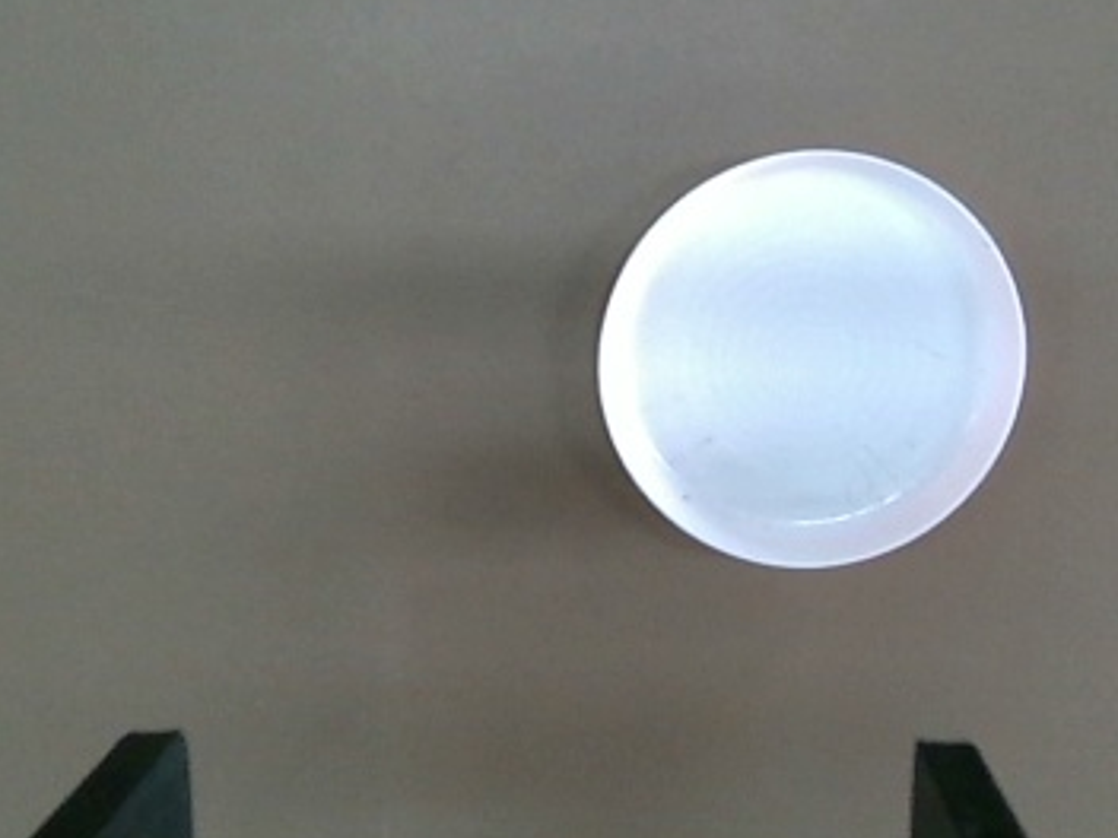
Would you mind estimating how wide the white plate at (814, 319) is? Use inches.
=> I'd say 7.2 in.
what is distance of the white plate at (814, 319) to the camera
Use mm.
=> 534 mm.
